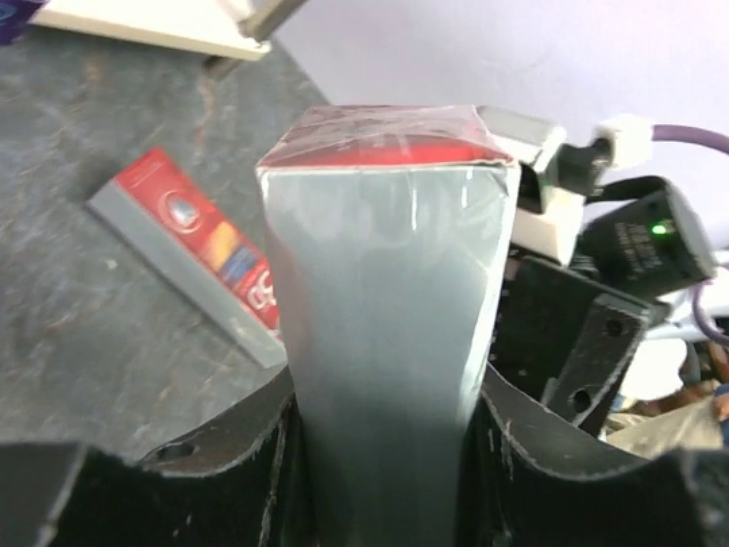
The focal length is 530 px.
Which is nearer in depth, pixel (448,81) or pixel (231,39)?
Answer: Pixel (231,39).
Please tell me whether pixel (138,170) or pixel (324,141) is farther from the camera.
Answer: Pixel (138,170).
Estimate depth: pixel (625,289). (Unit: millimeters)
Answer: 267 mm.
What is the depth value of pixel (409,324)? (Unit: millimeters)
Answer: 85 mm.
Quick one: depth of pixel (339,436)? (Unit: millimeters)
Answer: 96 mm.
